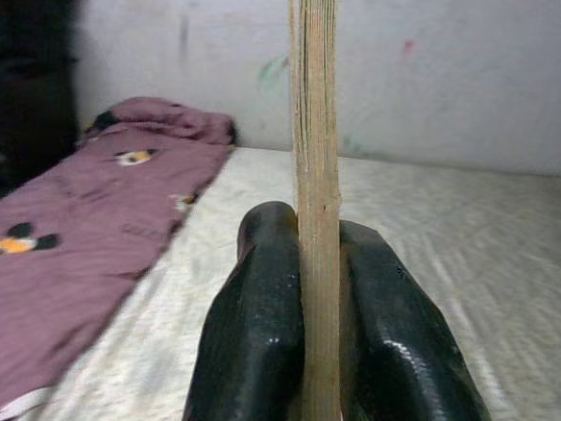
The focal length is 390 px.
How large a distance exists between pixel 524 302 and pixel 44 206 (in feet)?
3.40

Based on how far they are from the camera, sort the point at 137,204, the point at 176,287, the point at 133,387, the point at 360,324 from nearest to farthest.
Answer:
the point at 360,324 → the point at 133,387 → the point at 176,287 → the point at 137,204

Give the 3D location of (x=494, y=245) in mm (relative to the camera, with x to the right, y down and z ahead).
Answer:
(503, 82, 910)

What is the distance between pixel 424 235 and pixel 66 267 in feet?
2.49

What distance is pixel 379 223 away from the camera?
3.144ft

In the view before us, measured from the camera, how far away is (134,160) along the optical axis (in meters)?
1.13

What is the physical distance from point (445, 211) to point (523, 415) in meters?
0.61

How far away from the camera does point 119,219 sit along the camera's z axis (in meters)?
0.86

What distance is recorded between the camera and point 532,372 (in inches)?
23.09

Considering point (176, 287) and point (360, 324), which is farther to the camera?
point (176, 287)

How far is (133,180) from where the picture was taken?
1.02 meters

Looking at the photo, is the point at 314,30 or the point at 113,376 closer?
the point at 314,30

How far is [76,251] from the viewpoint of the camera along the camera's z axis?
0.76 meters

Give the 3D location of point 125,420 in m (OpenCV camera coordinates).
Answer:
(-0.190, 0.258, 0.484)

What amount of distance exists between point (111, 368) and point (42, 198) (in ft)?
1.82

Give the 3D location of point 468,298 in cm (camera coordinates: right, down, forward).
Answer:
(35.4, 16.5, 73.0)

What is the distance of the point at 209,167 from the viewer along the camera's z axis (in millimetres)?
1138

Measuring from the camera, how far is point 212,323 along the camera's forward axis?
0.209 feet

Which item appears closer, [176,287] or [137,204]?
[176,287]

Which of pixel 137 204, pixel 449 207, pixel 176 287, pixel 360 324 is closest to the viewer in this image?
pixel 360 324

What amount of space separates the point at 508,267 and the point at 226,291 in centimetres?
92.3

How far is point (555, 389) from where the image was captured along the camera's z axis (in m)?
0.56

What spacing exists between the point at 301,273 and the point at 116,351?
59.3cm
